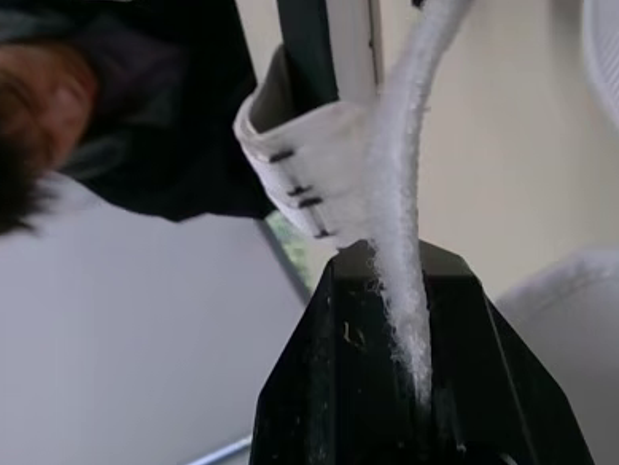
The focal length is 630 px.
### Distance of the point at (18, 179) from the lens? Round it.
~77 cm.

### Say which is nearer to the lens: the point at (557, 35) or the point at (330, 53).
The point at (557, 35).

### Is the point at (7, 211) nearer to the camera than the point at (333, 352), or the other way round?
The point at (333, 352).

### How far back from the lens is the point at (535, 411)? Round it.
~6 cm.

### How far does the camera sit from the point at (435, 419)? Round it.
~6 cm.

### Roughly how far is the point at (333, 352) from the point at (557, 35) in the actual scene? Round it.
~16 cm.

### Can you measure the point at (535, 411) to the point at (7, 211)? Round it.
~81 cm.

